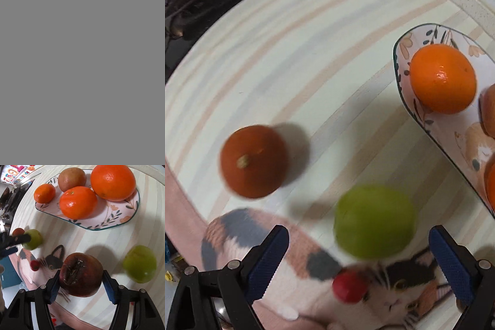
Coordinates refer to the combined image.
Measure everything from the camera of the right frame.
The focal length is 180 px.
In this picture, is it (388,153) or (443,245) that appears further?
(388,153)

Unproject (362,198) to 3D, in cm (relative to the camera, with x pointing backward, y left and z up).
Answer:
(-11.1, -2.0, -2.1)

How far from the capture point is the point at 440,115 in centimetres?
14.3

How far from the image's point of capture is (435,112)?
142 millimetres

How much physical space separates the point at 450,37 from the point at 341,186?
0.679ft

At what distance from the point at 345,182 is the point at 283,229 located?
67mm

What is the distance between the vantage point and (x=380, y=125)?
0.153 m

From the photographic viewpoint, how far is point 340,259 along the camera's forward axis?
149 mm

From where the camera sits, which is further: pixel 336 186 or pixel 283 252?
pixel 336 186

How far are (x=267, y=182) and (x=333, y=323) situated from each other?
17.2cm

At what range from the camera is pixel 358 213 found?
0.106 metres

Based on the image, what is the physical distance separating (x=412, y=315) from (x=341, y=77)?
0.903ft

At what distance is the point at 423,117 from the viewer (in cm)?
13.5

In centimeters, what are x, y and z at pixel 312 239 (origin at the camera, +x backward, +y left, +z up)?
(-15.1, 1.8, -6.6)

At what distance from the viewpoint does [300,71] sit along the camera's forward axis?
0.159 m

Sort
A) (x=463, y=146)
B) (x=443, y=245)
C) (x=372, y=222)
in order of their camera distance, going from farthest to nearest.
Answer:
(x=463, y=146)
(x=372, y=222)
(x=443, y=245)

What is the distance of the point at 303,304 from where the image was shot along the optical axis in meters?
0.148
